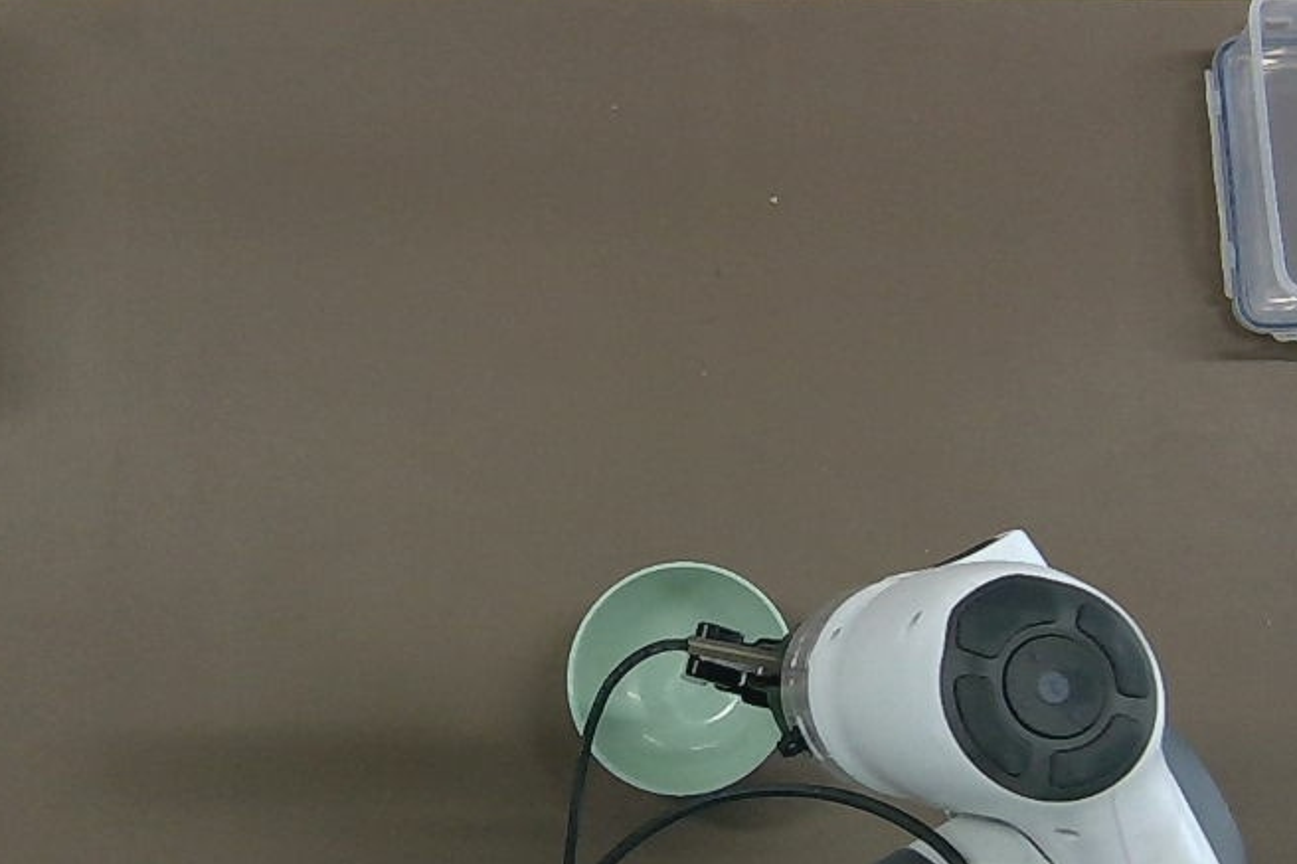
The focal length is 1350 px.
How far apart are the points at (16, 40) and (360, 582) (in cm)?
43.3
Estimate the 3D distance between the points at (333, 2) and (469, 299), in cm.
22.0
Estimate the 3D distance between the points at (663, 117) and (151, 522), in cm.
42.2
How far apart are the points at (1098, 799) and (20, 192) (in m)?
0.803
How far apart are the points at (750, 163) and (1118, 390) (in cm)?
28.1
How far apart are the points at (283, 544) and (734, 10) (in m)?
0.457
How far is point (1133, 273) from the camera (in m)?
0.880
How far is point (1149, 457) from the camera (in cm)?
87.1
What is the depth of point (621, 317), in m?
0.879
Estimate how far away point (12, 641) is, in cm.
84.9
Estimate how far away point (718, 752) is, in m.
0.814
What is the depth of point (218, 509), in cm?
86.6
